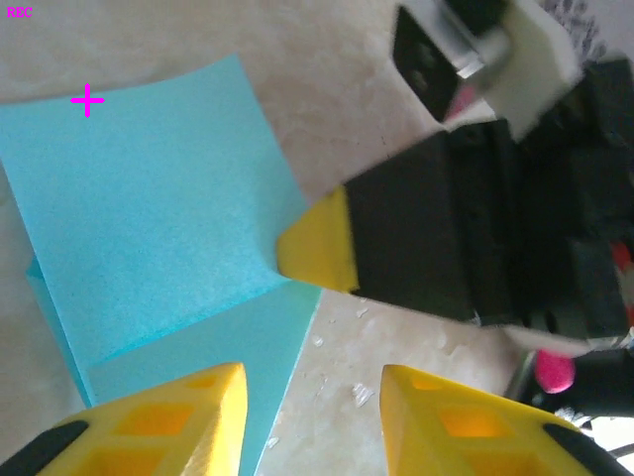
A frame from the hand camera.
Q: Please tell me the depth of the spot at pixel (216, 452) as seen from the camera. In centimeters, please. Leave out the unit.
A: 6.9
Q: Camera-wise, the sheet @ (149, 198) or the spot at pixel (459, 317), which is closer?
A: spot at pixel (459, 317)
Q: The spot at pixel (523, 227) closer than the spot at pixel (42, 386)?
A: yes
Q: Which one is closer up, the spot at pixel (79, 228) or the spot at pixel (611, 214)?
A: spot at pixel (611, 214)
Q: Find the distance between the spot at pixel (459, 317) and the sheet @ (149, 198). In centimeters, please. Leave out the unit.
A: 12.7
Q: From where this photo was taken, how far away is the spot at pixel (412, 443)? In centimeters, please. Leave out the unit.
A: 6.9
